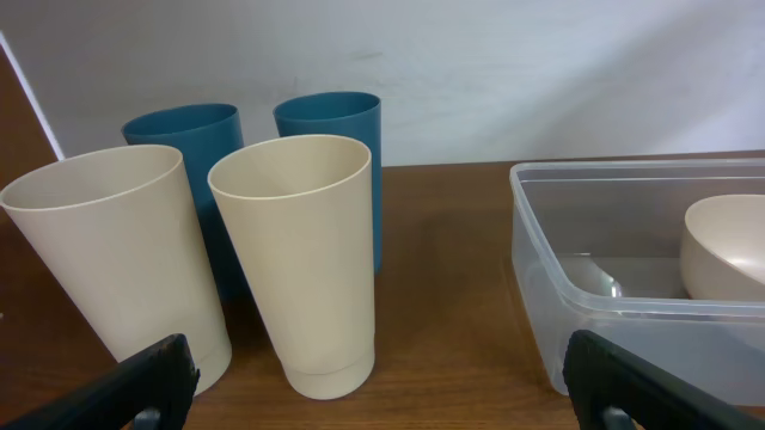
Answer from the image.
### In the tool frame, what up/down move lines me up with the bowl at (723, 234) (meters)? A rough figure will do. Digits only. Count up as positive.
-0.09

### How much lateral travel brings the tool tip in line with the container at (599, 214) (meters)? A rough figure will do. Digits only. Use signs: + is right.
0.20

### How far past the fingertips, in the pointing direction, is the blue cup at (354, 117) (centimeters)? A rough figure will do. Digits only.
22

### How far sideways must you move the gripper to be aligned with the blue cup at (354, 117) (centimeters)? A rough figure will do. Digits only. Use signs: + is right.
-2

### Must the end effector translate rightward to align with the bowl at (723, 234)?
yes

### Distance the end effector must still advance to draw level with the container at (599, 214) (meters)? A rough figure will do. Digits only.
0.26

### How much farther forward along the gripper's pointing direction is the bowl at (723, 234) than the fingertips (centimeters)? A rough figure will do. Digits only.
23

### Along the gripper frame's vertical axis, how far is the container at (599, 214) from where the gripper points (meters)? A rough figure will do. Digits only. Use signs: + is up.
-0.09

